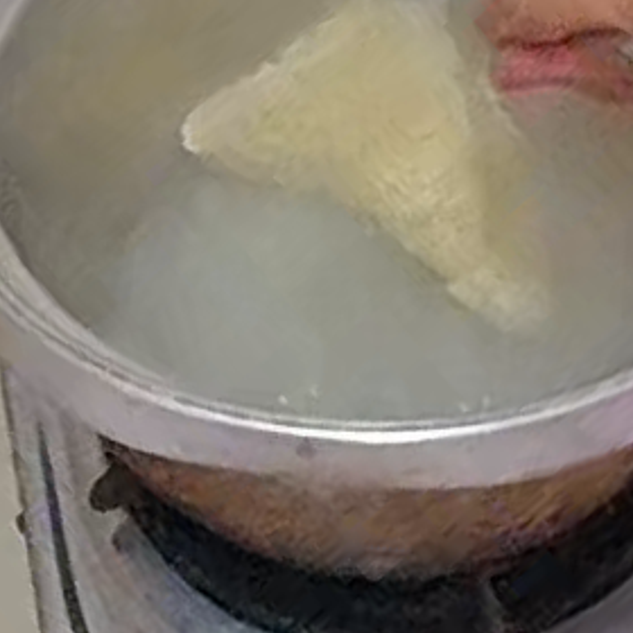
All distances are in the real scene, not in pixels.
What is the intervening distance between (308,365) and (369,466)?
0.598 ft

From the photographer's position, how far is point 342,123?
1.537 ft

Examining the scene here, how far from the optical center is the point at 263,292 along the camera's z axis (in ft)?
1.537

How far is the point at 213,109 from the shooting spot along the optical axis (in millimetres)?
470

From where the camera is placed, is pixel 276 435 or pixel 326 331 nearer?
pixel 276 435

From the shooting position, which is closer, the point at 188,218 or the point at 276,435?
the point at 276,435

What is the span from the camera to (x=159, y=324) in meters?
0.458

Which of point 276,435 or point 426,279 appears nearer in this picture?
point 276,435

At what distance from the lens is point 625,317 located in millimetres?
445

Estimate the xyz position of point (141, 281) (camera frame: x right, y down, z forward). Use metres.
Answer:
(-0.062, -0.013, 0.461)

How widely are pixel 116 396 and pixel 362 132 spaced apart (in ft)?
0.687

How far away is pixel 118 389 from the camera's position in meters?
0.284

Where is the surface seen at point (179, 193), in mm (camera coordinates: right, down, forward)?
(-50, -45, 469)

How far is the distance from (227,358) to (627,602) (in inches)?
6.24

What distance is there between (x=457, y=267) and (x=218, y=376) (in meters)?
0.092

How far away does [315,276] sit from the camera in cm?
47.0

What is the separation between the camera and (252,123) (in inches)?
18.52

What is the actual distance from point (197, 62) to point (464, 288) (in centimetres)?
13.0

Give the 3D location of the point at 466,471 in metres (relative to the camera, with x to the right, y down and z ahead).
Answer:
(0.032, 0.033, 0.278)

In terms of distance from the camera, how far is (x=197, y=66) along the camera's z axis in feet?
1.564

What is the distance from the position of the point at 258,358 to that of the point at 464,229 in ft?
0.281
